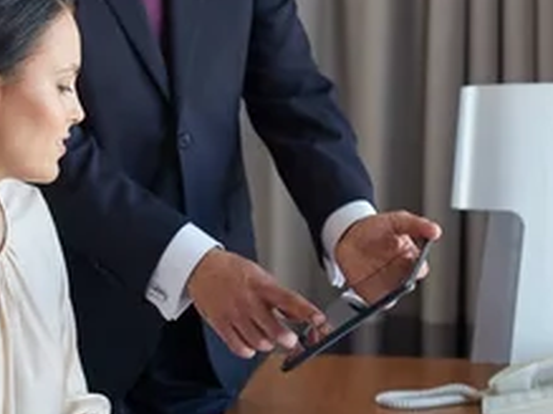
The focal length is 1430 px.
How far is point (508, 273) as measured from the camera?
234 centimetres

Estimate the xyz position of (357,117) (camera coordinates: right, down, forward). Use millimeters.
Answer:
(168, -189, 3035)

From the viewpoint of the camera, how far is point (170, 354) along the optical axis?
1.97 m

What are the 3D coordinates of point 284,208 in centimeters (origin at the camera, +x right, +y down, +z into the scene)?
(2, 0, 307)

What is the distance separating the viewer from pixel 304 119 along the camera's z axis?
2.07 metres

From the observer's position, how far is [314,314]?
1568mm

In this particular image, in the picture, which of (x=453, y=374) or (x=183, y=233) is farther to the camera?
(x=453, y=374)

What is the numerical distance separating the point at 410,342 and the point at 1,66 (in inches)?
70.2

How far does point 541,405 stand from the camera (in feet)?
5.89

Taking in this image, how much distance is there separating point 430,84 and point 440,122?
8 cm

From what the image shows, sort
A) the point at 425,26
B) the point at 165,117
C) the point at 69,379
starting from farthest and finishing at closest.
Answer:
the point at 425,26 > the point at 165,117 > the point at 69,379

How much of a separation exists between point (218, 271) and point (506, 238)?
2.82ft

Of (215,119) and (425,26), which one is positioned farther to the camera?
(425,26)

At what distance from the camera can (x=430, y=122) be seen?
2.97m

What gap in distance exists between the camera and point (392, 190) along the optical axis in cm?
306

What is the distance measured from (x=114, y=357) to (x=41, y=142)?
1.72ft

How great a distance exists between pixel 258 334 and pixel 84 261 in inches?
15.0

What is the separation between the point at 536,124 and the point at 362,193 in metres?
0.33

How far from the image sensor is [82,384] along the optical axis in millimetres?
1633

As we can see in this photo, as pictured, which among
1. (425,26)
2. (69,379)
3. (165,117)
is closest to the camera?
(69,379)

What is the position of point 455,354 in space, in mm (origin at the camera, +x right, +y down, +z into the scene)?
(364, 301, 3007)

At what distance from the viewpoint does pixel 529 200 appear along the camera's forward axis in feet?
7.04
